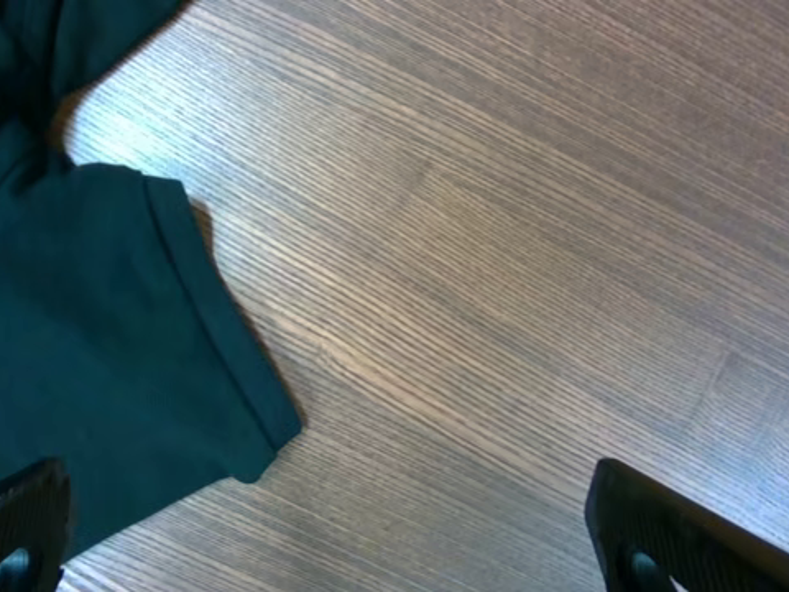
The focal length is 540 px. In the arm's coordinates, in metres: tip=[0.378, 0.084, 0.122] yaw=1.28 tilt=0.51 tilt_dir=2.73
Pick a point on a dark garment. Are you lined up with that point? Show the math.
Dark garment: pixel (28, 334)
Spot straight below the gripper: (309, 391)
Error right in the image ≈ -0.112 m
Error up in the image ≈ 0.024 m
Image right, in the arm's axes = (cos(yaw), sin(yaw)) = (cos(1.28), sin(1.28)) = (0.287, 0.958)
Image up, in the arm's axes = (-sin(yaw), cos(yaw)) = (-0.958, 0.287)
Move = error right × image right + error up × image up = -0.112 × (0.287, 0.958) + 0.024 × (-0.958, 0.287) = (-0.055, -0.100) m
Target = tip + move = (0.378, 0.084) + (-0.055, -0.100) = (0.323, -0.016) m
Distance to move = √((-0.055)² + (-0.100)²) = 0.114 m
Lined up (within 0.02 m)? 0.114 ≥ 0.02, so no
